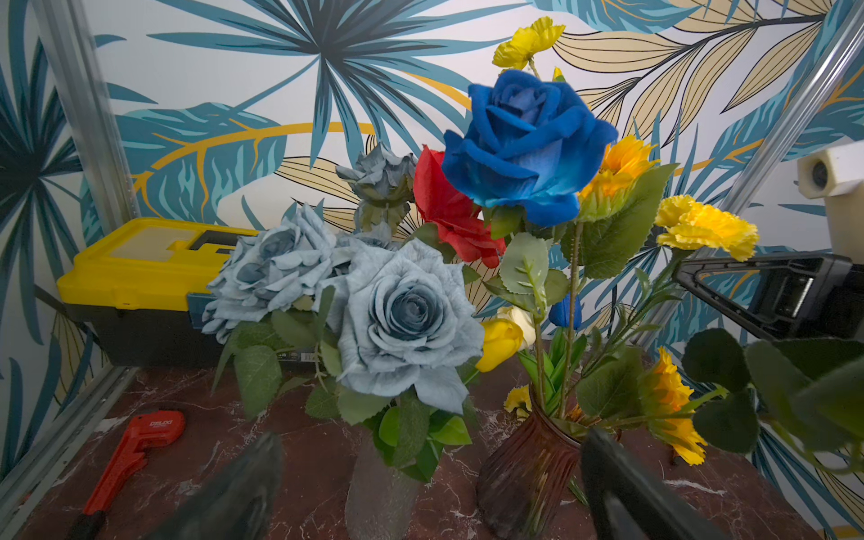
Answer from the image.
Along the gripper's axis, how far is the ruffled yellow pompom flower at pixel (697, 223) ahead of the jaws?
approx. 15.9cm

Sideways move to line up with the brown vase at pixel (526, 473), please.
right by 11.0cm

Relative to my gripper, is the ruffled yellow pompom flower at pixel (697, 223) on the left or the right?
right

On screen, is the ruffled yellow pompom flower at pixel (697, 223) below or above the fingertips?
above

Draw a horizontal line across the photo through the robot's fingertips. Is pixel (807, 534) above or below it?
below

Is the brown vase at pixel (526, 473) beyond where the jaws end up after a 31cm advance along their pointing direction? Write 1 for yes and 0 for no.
0

